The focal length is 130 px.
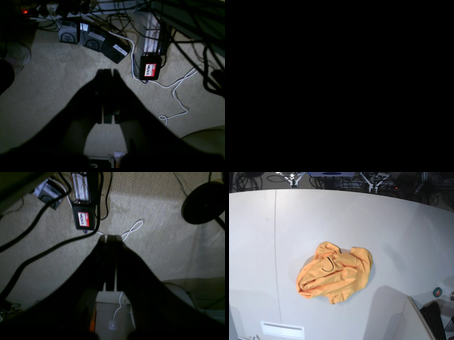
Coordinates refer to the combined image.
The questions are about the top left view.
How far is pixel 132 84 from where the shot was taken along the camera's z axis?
690 mm

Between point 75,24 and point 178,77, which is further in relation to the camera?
point 178,77

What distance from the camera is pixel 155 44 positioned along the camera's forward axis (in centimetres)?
50.5

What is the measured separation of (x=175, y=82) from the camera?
66.7 centimetres

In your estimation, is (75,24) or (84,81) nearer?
(75,24)

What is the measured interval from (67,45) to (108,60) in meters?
0.191

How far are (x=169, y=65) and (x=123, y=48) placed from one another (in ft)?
0.789

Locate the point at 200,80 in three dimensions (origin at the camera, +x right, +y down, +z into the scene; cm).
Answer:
(44.3, -1.8, 66.0)

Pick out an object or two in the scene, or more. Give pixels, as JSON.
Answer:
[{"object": "red label", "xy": [149, 69]}]

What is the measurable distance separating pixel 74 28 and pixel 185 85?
607 mm

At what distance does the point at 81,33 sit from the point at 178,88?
0.557 metres

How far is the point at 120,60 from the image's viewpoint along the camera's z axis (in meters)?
0.574

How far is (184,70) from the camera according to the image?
2.083 ft

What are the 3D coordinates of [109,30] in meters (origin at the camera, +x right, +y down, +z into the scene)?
(-0.014, -0.215, 0.513)

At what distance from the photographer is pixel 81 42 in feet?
1.762

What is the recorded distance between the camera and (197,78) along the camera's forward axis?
65.5cm

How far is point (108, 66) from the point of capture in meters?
0.607
